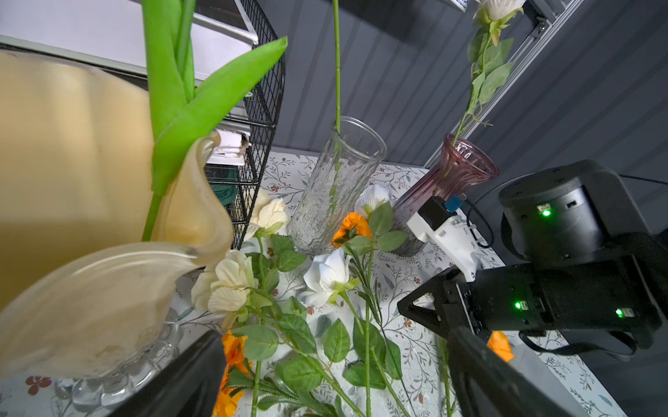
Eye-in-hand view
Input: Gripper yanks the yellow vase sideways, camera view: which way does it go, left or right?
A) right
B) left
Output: A)
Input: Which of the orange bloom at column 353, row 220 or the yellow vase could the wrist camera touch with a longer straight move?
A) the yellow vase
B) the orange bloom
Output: B)
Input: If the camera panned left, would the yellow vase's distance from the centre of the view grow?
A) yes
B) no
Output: B)
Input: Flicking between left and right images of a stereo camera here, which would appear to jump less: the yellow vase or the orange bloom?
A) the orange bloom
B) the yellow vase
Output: A)
